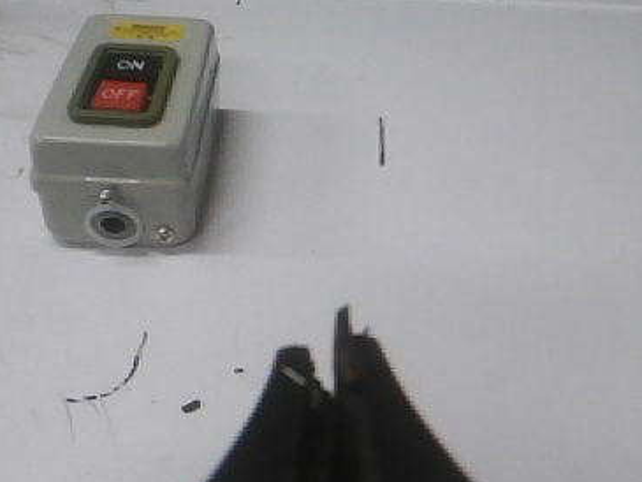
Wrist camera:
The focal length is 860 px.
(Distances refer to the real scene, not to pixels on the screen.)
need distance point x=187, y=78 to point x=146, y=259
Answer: 7.1 centimeters
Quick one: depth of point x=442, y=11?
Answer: 48.5 centimeters
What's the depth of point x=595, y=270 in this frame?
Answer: 33.5 centimeters
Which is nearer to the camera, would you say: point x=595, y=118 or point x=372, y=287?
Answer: point x=372, y=287
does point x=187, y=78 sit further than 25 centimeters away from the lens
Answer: yep
